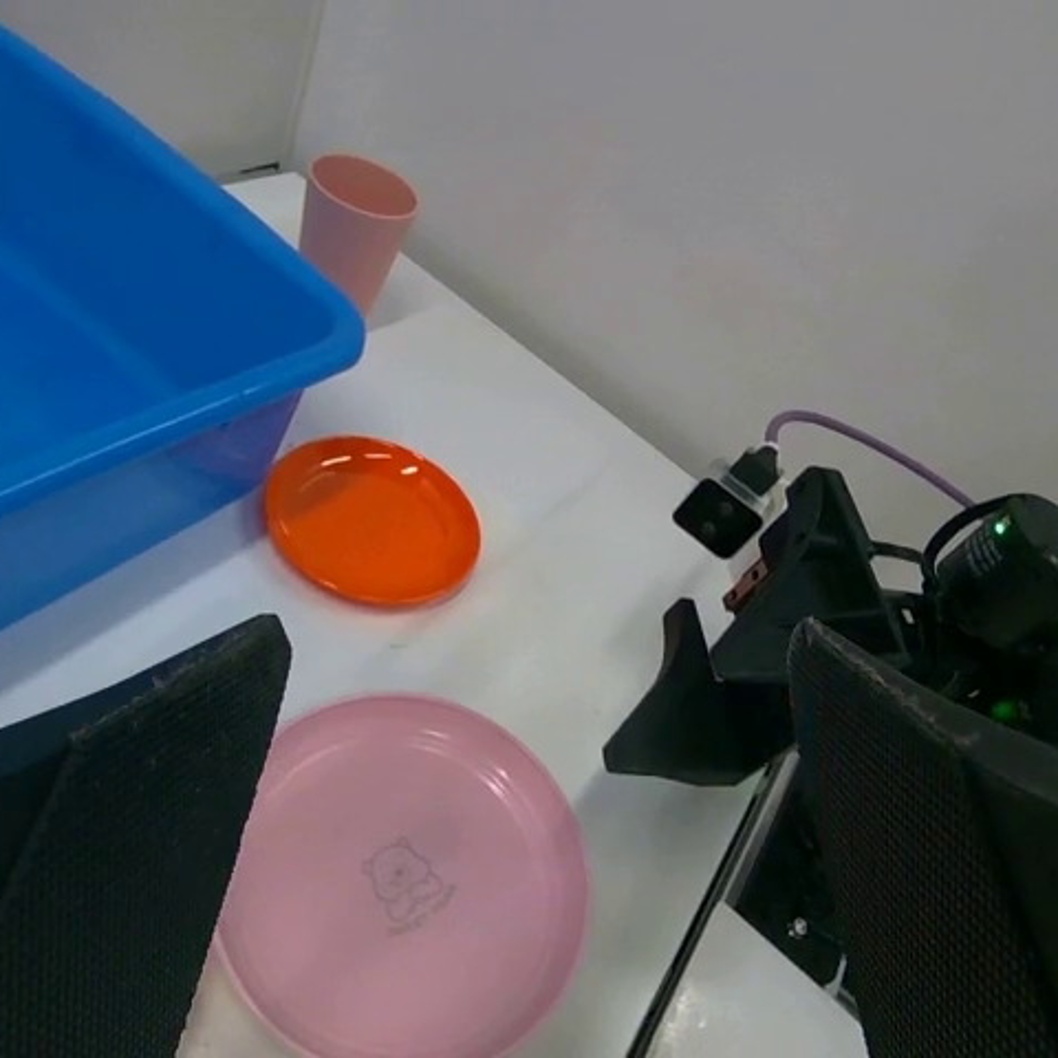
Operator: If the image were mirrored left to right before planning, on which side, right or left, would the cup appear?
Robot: right
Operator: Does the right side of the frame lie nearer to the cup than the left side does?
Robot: no
